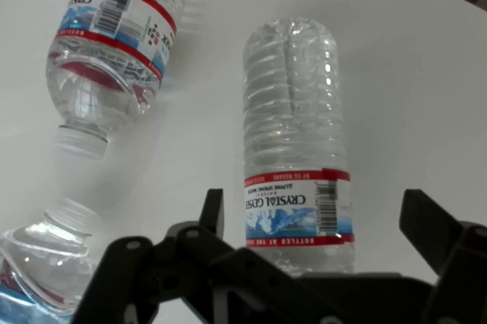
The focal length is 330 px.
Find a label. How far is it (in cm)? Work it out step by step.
Location: (298, 209)
Edges: (245, 211), (349, 205)
Span in pixels = sqrt((349 - 245)^2 + (211 - 205)^2) = 104 px
Actual span: about 6.0 cm
Depth = focal length * actual span / span in pixels = 330 * 6.0 / 104 = 19.0 cm
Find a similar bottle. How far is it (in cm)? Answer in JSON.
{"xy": [25, 276], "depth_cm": 16.1}
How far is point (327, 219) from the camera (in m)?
0.18
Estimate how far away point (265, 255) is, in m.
0.18
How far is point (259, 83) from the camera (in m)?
0.20
